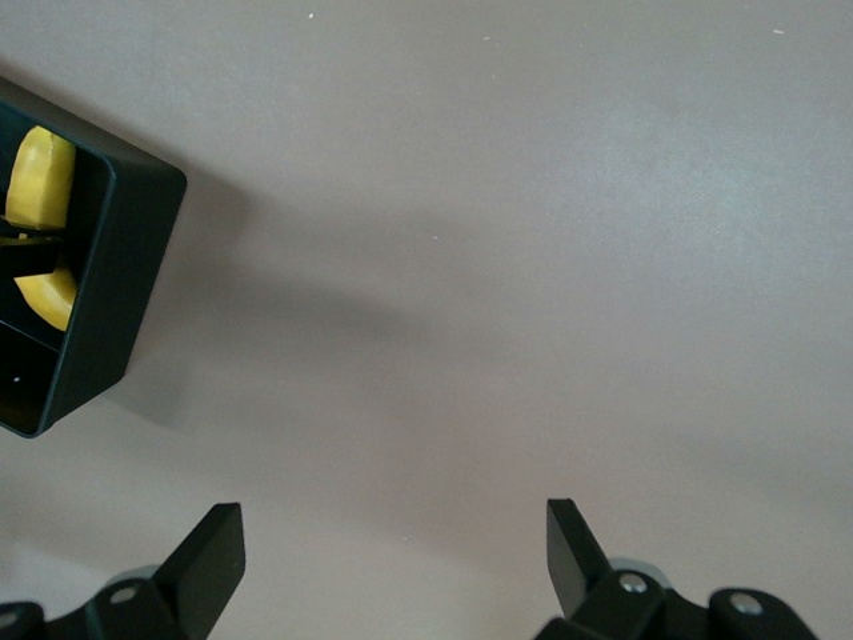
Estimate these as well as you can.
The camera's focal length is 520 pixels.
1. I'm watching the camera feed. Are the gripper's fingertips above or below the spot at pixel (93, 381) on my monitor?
Below.
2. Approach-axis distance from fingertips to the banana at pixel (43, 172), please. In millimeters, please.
About 268 millimeters.
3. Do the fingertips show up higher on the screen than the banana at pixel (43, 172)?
No.
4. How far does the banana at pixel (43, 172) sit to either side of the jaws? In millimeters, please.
Left by 297 millimeters.
